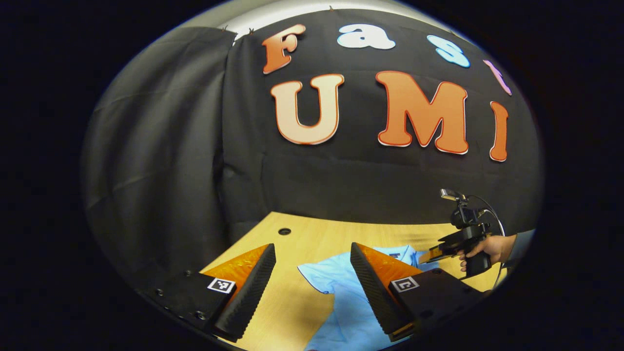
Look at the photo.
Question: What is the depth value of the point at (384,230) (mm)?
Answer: Approximately 578 millimetres.

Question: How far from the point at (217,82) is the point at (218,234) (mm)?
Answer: Approximately 850 millimetres.

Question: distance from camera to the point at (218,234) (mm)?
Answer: Approximately 627 millimetres.

